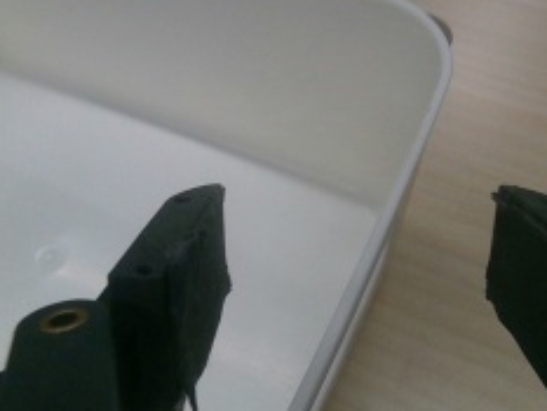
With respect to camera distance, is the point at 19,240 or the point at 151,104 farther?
the point at 151,104

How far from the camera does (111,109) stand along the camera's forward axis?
27.6 cm

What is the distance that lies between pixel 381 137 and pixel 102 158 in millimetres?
141

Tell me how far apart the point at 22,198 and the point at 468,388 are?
21.2cm

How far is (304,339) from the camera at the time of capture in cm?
19.7

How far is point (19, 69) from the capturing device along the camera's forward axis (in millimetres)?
291

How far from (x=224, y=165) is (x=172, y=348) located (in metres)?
0.18

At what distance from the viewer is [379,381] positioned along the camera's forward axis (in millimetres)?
186

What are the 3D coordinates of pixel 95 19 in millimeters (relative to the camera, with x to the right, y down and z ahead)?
(-84, -88, 244)

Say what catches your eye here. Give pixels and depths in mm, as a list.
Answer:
- tub (285, 55): 201 mm

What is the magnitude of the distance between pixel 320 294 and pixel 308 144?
0.219 feet

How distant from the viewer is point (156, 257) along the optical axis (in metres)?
0.07

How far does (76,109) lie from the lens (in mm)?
279

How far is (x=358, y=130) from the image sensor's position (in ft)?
0.67

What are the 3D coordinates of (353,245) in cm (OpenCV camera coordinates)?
(3.4, 1.7, 21.7)

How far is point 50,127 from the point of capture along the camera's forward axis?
273mm

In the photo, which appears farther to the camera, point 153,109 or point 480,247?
point 153,109

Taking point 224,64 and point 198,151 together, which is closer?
point 224,64
